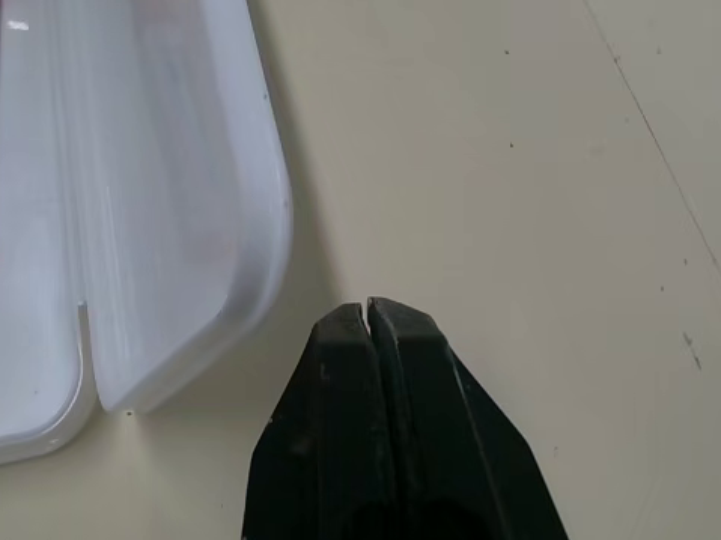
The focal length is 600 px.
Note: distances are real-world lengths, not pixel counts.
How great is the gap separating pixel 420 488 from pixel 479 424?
0.011 meters

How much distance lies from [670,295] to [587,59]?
110 millimetres

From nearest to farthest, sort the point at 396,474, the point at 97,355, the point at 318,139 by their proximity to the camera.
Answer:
1. the point at 396,474
2. the point at 97,355
3. the point at 318,139

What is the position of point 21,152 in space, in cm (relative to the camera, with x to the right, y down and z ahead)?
(-10.7, -3.7, 17.8)

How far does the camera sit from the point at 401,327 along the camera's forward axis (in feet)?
0.260

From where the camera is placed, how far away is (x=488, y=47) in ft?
0.841

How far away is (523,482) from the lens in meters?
0.065

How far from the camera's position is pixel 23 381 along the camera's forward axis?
6.14 inches

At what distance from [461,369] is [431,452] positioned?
0.015 metres

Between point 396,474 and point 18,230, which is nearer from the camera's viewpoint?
point 396,474

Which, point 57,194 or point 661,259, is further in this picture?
point 661,259

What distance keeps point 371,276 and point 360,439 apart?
0.135m

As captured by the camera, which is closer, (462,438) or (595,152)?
(462,438)

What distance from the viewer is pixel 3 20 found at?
194mm

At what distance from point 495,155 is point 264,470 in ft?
0.636

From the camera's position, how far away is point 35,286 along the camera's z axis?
166 millimetres

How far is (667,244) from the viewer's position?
240 millimetres

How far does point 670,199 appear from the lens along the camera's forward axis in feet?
0.814

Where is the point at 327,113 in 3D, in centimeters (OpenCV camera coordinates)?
(-1.3, -5.9, 22.1)

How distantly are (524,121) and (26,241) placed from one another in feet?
0.626

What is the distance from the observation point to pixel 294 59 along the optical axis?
227 millimetres

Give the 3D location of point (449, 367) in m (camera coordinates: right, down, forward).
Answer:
(0.011, 0.012, 0.074)

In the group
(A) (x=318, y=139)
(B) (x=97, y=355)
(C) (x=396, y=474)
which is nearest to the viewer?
(C) (x=396, y=474)
